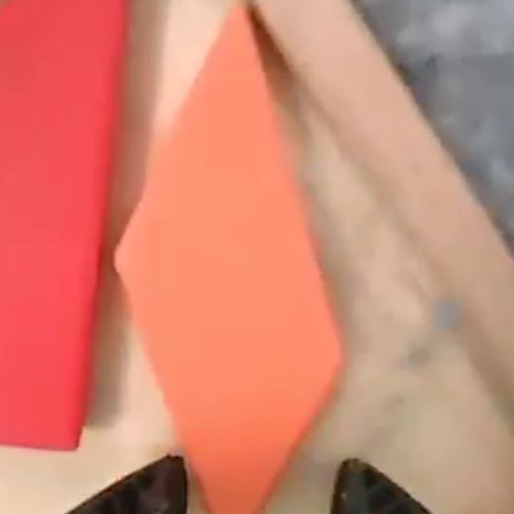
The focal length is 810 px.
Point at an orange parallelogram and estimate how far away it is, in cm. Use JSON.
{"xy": [230, 323], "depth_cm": 11.1}
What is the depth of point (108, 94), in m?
0.103
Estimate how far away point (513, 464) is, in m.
0.129
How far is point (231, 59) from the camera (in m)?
0.101
